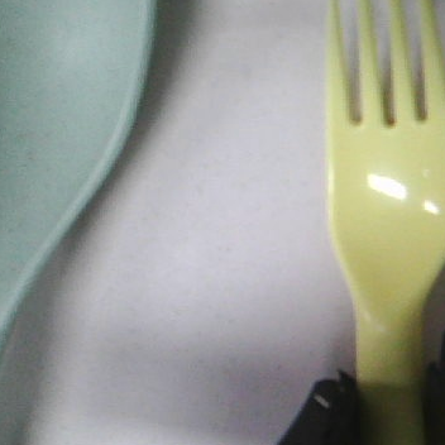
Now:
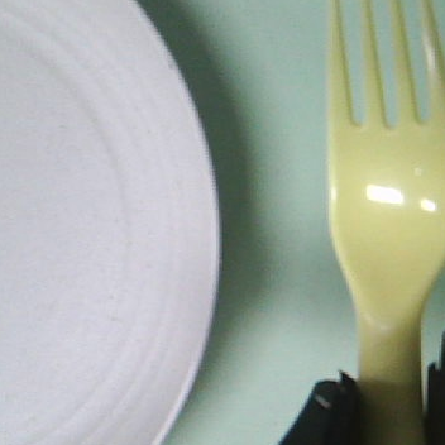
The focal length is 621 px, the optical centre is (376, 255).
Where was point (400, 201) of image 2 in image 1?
moved
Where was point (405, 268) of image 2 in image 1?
moved
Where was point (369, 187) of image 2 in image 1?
moved
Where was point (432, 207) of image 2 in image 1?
moved
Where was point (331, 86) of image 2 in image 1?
moved
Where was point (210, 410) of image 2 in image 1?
out of view
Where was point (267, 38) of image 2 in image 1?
out of view
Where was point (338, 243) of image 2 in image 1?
moved
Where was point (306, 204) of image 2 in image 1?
out of view
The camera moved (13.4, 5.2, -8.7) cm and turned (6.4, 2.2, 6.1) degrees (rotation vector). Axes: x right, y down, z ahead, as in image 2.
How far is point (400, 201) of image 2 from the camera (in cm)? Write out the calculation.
In image 1: it moved, so can't triangulate
Depth ≈ 11.5 cm
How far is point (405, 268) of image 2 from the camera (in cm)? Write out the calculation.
In image 1: it moved, so can't triangulate
Depth ≈ 11.4 cm
